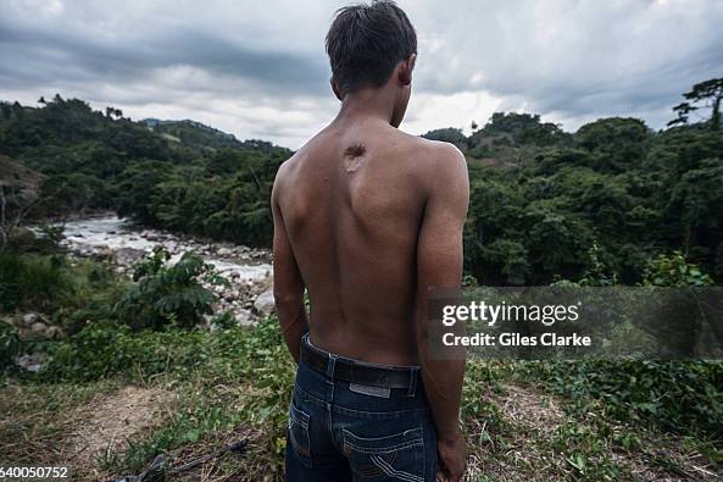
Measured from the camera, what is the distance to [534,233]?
15.6 meters

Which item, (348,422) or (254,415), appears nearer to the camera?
(348,422)

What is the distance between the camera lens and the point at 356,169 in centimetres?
104

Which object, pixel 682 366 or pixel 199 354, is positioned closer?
pixel 682 366

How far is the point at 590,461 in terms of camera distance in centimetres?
220

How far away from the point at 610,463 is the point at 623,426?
50 centimetres

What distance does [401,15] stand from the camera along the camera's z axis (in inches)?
44.0

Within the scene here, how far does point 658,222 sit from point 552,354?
15.5 m

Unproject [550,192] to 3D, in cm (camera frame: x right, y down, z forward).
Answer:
(896, -231, 1924)

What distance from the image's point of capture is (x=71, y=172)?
2844 centimetres

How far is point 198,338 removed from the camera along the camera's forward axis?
4.51 m

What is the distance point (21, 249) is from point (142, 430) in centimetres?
1216

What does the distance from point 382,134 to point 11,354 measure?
4.90m

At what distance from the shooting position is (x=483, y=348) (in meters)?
3.56

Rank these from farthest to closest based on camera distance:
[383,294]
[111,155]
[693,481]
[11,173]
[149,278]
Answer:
[111,155], [11,173], [149,278], [693,481], [383,294]

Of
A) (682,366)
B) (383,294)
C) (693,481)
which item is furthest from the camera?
(682,366)

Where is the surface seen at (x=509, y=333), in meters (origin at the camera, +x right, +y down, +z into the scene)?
(1.26, 0.79, 3.48)

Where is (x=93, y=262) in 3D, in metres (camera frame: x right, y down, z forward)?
(-8.12, 0.66, 12.29)

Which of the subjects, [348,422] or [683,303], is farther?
[683,303]

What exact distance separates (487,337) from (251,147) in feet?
184

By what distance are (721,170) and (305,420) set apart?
58.9 ft

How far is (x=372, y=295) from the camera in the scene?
3.48ft

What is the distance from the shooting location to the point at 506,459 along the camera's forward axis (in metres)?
2.26
